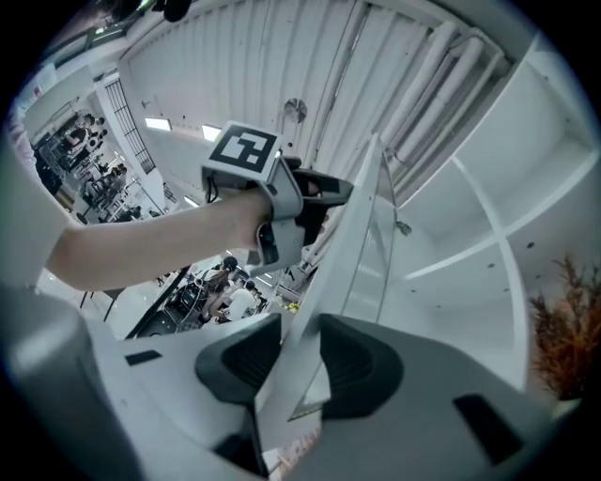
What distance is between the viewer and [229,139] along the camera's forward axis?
0.106 meters

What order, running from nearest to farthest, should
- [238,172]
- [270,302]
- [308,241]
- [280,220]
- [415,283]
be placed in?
[238,172], [280,220], [308,241], [415,283], [270,302]

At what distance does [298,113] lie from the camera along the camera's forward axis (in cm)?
81.9

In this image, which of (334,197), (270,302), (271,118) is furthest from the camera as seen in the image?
(270,302)

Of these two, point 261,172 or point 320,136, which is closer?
point 261,172

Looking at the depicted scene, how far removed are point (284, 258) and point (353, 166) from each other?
1598 millimetres

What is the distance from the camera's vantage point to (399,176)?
90.8 centimetres

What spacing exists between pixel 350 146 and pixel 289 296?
280.1cm

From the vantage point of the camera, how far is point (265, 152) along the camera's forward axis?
0.376 feet

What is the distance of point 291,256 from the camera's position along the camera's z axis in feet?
0.471

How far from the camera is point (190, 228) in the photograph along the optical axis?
4.34 inches

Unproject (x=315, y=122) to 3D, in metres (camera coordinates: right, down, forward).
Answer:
(0.140, -1.199, 1.156)

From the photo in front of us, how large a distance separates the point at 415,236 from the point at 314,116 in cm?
141.2

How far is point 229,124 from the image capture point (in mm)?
108

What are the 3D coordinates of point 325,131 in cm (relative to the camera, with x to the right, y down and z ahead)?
(24.7, -112.5, 120.9)

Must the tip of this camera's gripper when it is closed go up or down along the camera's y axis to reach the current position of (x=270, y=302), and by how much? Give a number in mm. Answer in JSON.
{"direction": "down", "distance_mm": 986}

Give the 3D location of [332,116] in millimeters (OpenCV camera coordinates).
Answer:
(300, -1193, 1050)

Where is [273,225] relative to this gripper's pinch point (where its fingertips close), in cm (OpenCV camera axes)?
(-2.0, -6.9, 2.9)

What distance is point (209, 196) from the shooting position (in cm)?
13.6

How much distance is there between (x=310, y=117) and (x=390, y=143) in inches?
33.55

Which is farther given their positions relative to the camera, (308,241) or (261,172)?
(308,241)

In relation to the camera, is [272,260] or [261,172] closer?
[261,172]

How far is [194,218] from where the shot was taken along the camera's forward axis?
114 millimetres

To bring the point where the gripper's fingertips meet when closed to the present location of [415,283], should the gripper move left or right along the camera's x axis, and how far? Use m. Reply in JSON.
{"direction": "right", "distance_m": 0.280}

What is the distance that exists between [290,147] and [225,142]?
171.9 cm

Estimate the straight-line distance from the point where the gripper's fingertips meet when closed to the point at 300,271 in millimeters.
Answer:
3663

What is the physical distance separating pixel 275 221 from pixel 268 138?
8.3 cm
